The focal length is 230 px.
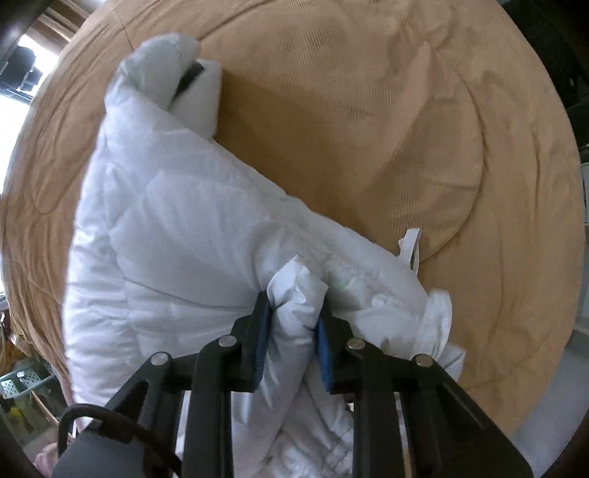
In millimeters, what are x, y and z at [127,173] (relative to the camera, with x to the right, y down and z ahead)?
(-110, -47, 114)

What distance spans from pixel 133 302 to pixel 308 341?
0.368ft

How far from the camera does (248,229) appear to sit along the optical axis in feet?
0.366

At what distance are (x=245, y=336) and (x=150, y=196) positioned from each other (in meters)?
0.097

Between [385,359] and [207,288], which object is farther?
[207,288]

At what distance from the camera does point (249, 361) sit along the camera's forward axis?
69mm

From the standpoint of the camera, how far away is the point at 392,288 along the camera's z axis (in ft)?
0.387

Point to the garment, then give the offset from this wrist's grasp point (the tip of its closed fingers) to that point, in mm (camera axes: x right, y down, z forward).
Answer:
[177,238], offset (-65, -40, -17)

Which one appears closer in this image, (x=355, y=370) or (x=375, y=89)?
(x=355, y=370)

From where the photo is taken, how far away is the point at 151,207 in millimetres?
112

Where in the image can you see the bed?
[368, 121]

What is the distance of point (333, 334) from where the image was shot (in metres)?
0.083

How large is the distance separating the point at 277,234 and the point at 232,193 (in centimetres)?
3.2

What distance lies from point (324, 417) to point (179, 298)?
108 millimetres

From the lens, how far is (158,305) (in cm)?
11.5

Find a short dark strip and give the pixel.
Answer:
(189, 79)

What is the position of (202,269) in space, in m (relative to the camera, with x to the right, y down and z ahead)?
(-0.050, 0.013, 0.115)

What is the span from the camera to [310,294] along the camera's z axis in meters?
0.094

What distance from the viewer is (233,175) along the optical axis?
0.118 meters
